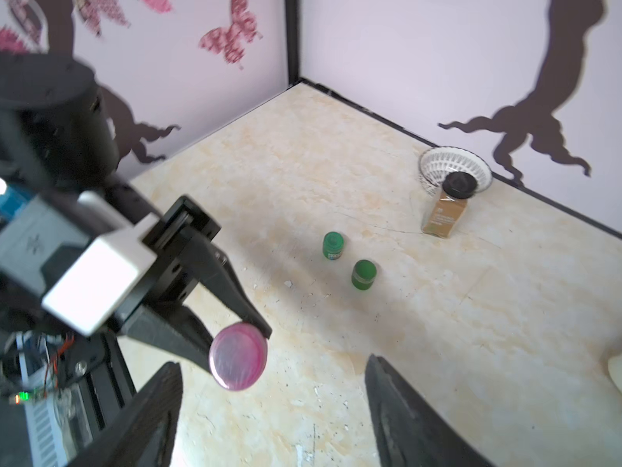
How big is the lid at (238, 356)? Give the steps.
Actual span ≈ 3.3 cm
Edge pixels: (216, 334), (259, 377)
Span in pixels = sqrt((259 - 216)^2 + (377 - 334)^2) = 61 px
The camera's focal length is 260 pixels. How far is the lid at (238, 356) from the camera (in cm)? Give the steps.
Distance from the camera = focal length * actual span / span in pixels = 260 * 3.3 / 61 = 14.1 cm
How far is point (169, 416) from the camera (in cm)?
8.6
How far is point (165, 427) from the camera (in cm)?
8.3
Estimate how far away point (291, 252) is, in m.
0.47
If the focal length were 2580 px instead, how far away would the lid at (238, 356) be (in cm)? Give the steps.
Distance from the camera = focal length * actual span / span in pixels = 2580 * 3.3 / 61 = 139.6 cm
